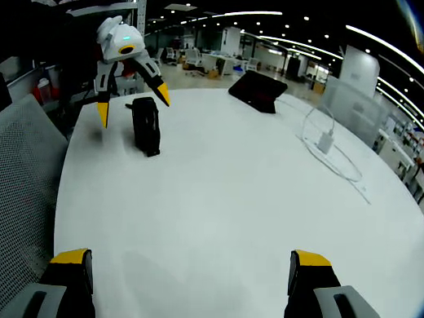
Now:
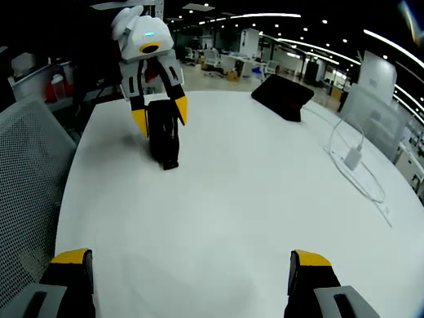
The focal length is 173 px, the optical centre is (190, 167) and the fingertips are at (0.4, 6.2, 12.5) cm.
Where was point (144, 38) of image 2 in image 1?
[123, 41]
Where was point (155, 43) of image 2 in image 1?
[130, 45]
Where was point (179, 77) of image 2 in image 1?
[156, 70]
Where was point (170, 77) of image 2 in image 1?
[149, 71]
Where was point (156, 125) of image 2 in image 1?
[139, 119]
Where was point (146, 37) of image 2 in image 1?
[124, 40]
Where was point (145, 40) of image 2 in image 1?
[123, 43]
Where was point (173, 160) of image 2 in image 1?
[156, 148]
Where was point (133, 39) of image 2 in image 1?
[114, 42]
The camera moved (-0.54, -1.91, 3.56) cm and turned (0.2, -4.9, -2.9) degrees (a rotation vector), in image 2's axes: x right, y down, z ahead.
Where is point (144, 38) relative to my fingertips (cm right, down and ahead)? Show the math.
In image 1: (123, 41)
Lens distortion: too large to triangulate
Depth ≈ 17.9 cm
Right of the camera ≈ -6.1 cm
Down from the camera ≈ -17.2 cm
Offset = (right, down, depth) - fingertips = (-6.1, -17.2, 17.9) - (0.4, 6.2, 12.5) = (-6.5, -23.4, 5.4) cm
Between the fingers? no
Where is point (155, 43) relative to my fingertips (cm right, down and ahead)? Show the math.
In image 1: (130, 45)
Lens distortion: too large to triangulate
Depth ≈ 18.9 cm
Right of the camera ≈ -4.8 cm
Down from the camera ≈ -16.9 cm
Offset = (right, down, depth) - fingertips = (-4.8, -16.9, 18.9) - (0.4, 6.2, 12.5) = (-5.2, -23.1, 6.4) cm
Between the fingers? no
